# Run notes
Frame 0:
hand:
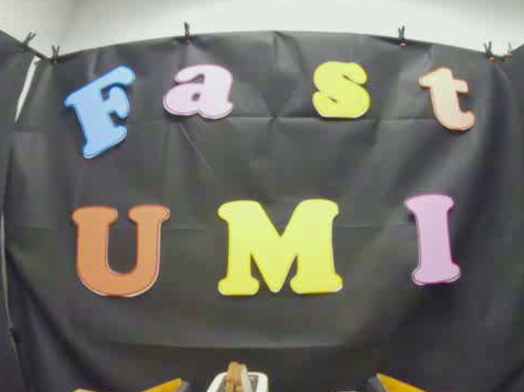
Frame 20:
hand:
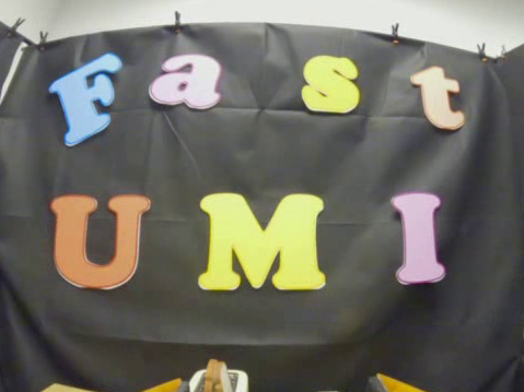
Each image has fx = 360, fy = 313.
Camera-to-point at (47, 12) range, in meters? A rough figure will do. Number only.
1.25

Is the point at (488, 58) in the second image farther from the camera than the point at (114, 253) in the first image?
yes

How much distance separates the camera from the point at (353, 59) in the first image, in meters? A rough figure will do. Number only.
1.17

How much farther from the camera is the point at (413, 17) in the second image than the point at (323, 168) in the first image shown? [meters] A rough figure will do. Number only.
0.21

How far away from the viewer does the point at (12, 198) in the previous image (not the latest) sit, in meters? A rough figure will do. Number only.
1.03

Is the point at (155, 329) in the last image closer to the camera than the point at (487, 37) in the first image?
yes

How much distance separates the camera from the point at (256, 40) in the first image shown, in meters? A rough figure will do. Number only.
1.20

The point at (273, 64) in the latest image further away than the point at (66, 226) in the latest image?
yes

